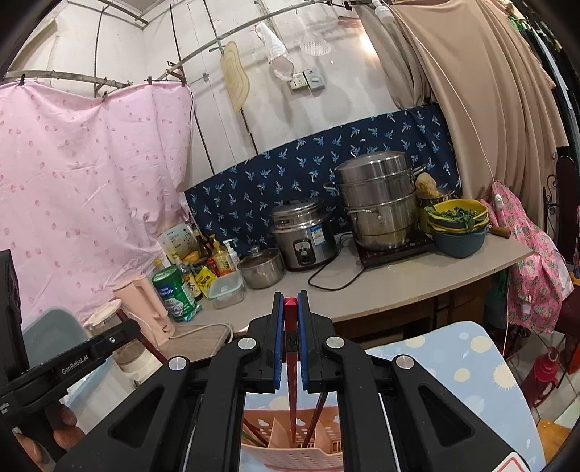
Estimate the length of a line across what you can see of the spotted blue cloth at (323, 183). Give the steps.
True span ≈ 50.2 cm
Edges: (308, 136), (340, 232)
Span in the image = √((340 − 308)² + (232 − 136)²) = 101 px
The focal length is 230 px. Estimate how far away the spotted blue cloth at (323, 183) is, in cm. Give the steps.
Depth = focal length × true span / span in the image = 230 × 50.2 / 101 = 114.3 cm
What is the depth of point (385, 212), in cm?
68.0
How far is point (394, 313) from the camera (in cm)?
67.5
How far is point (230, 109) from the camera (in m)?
1.071
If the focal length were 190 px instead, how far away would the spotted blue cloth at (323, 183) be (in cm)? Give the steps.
Depth = focal length × true span / span in the image = 190 × 50.2 / 101 = 94.4 cm
